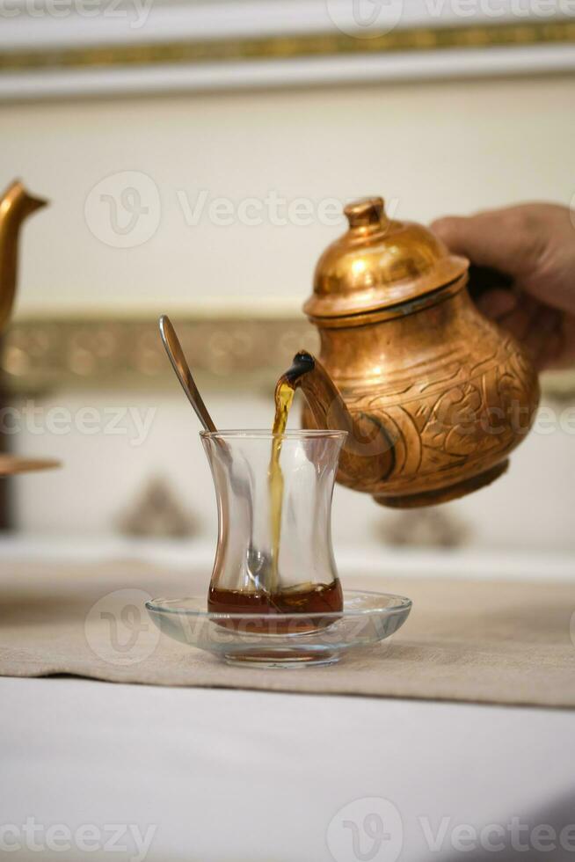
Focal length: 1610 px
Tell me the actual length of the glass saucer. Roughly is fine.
4 inches
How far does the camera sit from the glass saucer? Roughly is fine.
25 inches
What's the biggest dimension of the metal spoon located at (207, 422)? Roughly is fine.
5 inches
